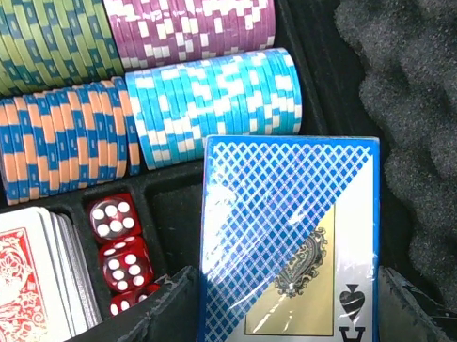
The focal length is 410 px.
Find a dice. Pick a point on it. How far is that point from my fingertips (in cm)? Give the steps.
Where the fingertips would meet: pixel (286, 269), depth ≈ 14.9 cm
Dice: pixel (123, 255), depth ≈ 16.3 cm
Forward = object depth - fingertip depth = 16.3 - 14.9 = 1.4 cm
Right of the fingertips ≈ -6.5 cm
Down from the fingertips ≈ -0.4 cm
Distance = √(forward² + right² + down²) = √(1.4² + (-6.5)² + (-0.4)²) = 6.7 cm
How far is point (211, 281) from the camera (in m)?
0.12
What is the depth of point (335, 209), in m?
0.13
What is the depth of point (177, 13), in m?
0.16
